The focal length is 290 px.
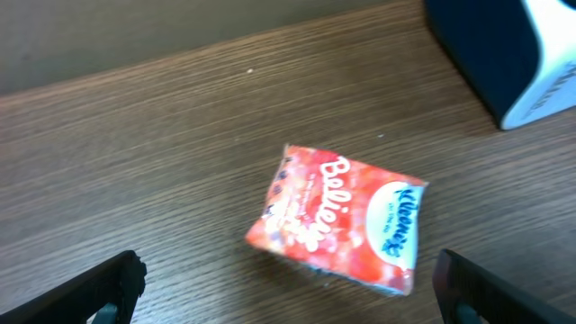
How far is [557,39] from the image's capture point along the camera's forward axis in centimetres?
12.4

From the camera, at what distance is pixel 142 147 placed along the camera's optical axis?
17.8 centimetres

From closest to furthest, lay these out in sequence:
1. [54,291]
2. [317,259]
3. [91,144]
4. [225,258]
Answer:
1. [54,291]
2. [317,259]
3. [225,258]
4. [91,144]

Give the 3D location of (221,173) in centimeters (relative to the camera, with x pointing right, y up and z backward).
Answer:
(-3.9, -0.6, -17.0)

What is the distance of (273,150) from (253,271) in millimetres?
68

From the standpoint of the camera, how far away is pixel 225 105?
18.7cm

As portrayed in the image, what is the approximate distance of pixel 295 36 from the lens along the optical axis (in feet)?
0.678

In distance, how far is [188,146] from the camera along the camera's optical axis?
0.177 meters

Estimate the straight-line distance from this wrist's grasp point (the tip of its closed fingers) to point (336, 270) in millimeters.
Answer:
36

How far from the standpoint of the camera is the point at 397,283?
0.119 m

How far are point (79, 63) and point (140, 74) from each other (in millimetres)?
45

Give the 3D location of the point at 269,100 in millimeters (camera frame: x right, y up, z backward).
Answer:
(-12, 40, -188)

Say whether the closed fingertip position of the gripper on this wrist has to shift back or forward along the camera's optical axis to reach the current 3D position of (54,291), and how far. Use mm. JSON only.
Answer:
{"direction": "back", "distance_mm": 28}

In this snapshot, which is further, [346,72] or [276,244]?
[346,72]

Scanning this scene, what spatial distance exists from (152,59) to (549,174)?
0.259 metres

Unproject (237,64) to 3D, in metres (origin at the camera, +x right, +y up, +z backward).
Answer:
(-0.035, 0.067, -0.199)

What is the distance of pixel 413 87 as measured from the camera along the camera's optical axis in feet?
0.615

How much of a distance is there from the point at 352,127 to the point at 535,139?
0.108 meters

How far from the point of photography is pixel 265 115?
0.601 ft

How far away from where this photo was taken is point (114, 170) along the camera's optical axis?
0.173 metres

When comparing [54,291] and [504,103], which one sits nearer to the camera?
[54,291]

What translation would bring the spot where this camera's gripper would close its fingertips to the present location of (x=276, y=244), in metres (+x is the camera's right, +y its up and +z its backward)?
(-0.004, -0.002, -0.032)

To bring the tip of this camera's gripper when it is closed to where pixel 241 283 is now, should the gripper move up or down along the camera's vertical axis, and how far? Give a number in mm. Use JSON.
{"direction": "down", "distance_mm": 28}

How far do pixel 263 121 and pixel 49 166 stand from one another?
0.133 m

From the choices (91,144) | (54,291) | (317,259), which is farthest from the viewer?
(91,144)

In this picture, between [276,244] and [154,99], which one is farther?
[154,99]

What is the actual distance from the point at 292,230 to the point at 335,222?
0.062 feet
